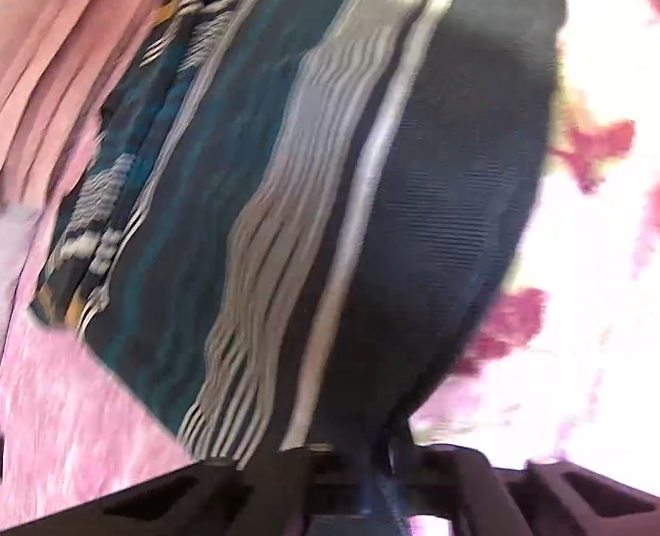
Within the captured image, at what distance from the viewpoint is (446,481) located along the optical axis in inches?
3.53

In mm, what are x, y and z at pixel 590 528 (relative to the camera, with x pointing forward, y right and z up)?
(57, 40, -40)

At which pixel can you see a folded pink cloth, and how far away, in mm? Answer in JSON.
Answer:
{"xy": [38, 66], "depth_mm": 618}

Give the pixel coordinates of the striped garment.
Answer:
(360, 173)

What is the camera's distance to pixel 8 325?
2.235 feet

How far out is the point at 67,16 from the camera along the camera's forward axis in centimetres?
63.2

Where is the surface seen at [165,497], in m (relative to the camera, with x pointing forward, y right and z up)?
(0.079, -0.033, -0.043)

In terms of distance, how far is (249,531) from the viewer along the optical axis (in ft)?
0.22

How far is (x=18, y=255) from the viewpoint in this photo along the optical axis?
687 mm

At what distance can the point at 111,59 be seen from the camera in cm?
71.0

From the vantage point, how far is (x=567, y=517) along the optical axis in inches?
2.45

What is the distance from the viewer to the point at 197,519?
0.07 m

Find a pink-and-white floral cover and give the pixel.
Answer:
(628, 161)
